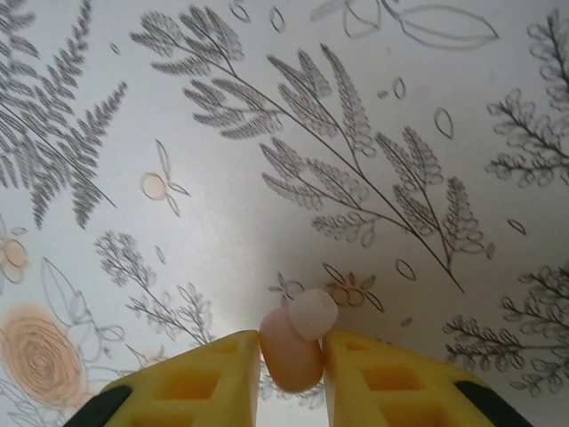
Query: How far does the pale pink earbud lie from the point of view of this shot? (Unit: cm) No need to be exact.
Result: 9
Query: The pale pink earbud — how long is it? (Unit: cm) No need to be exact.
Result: 3
